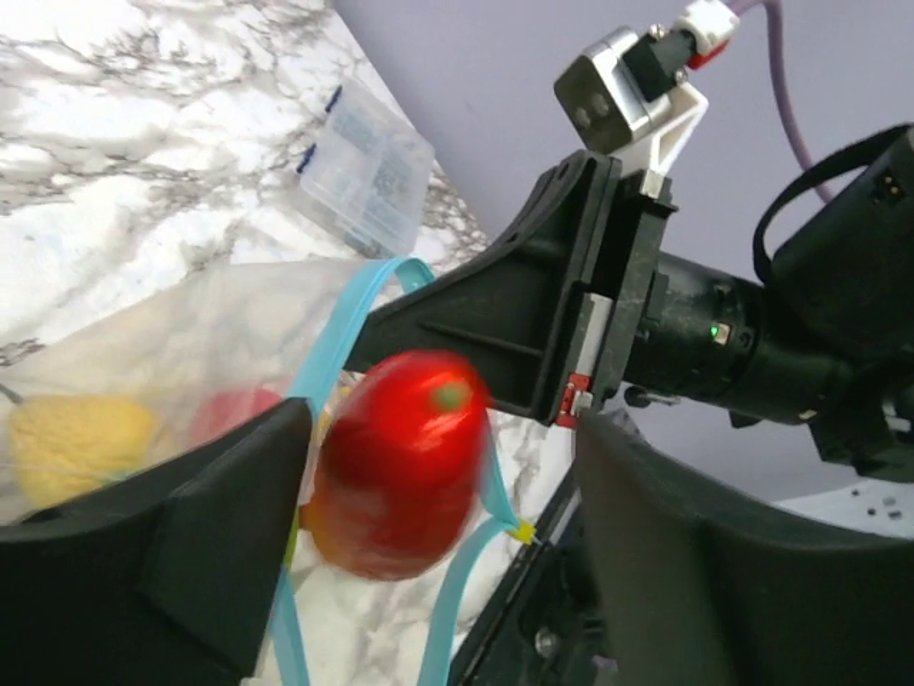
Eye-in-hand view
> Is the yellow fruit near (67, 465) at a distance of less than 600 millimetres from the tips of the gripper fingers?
Yes.
